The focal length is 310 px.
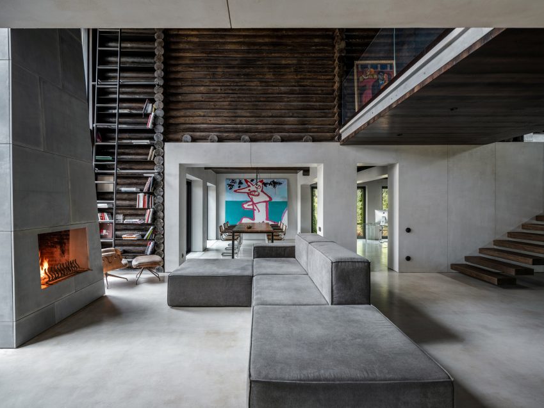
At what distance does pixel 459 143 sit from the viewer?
19.9 ft

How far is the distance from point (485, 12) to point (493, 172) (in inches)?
218

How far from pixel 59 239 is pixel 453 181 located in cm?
680

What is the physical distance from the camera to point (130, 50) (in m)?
6.10

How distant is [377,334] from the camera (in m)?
2.21

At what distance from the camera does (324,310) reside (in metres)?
2.67

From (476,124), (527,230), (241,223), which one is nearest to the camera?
(476,124)

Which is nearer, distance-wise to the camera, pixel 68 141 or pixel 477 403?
pixel 477 403

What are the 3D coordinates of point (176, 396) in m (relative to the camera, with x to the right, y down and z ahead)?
(-0.66, 1.34, 2.16)

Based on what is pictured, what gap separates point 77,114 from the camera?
4049 millimetres

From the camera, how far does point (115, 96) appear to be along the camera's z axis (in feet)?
20.1

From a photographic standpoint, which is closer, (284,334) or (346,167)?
(284,334)

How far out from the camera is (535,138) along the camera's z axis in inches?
250

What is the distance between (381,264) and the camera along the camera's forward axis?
713cm

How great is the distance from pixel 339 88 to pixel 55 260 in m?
5.69

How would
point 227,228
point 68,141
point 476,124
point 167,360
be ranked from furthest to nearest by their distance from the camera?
point 227,228 > point 476,124 > point 68,141 > point 167,360

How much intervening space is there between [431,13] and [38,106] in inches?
146

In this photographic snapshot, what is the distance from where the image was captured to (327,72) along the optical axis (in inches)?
253

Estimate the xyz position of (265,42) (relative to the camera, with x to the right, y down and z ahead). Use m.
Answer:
(-0.13, -3.31, 6.37)

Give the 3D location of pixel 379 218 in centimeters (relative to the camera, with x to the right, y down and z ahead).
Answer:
(372, 49, 1079)

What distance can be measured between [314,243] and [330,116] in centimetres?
341

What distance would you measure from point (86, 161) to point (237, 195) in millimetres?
7332

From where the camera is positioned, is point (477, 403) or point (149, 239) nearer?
point (477, 403)
